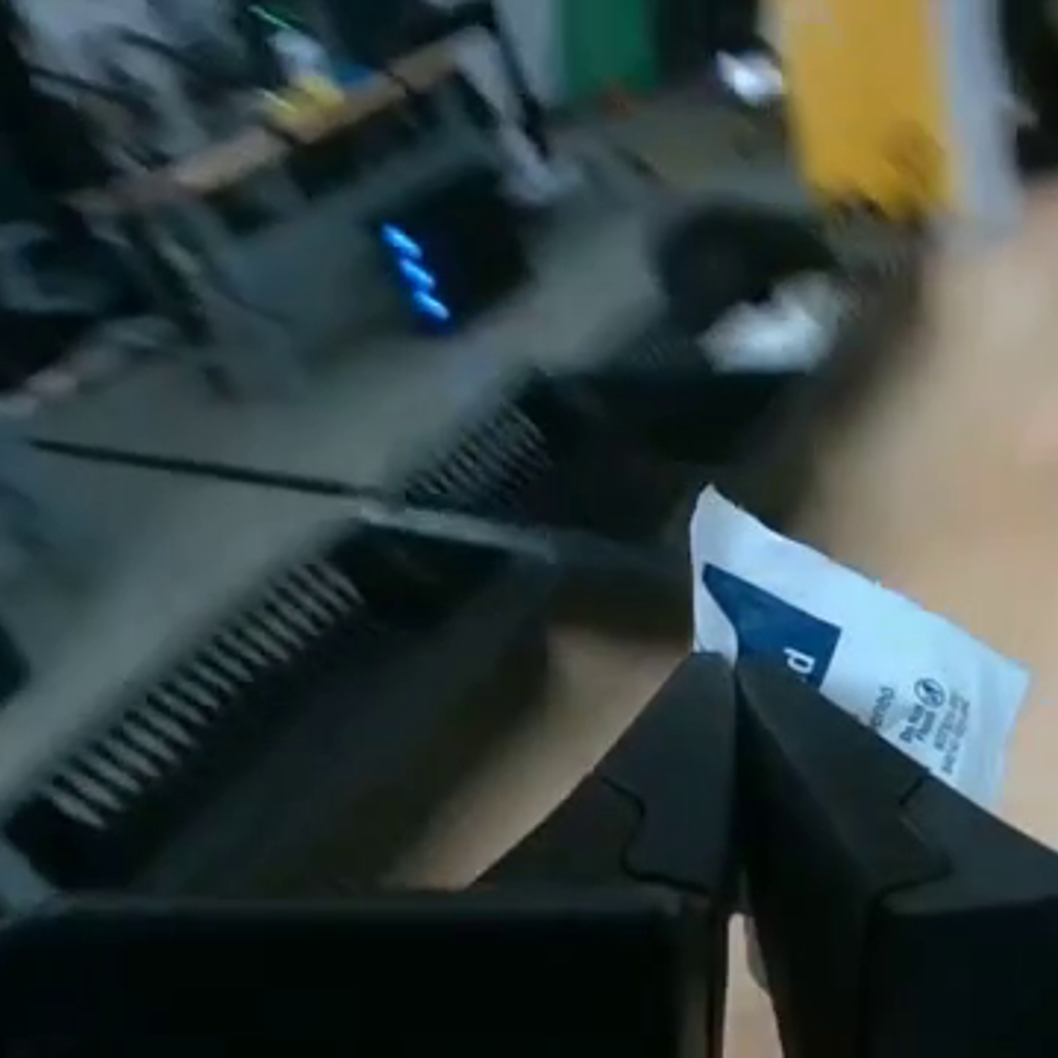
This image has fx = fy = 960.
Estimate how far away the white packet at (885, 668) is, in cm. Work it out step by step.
Physical size ~ 4.1 cm
Opposite edges: (694, 562), (1008, 737)
Size in pixels = sqrt((1008 - 694)**2 + (737 - 562)**2) = 359 px
Depth = focal length * physical size / size in pixels = 960 * 4.1 / 359 = 11.0 cm
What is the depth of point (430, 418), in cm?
285.6
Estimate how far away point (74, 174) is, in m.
3.136
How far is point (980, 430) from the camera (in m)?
0.368
